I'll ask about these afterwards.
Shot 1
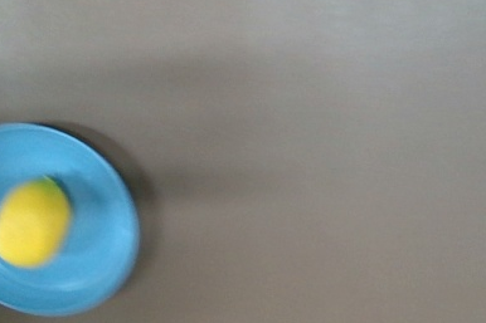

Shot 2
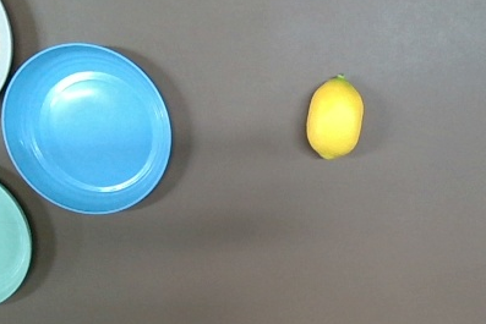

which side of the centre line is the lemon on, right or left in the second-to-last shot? Left.
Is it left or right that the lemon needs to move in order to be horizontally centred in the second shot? Left.
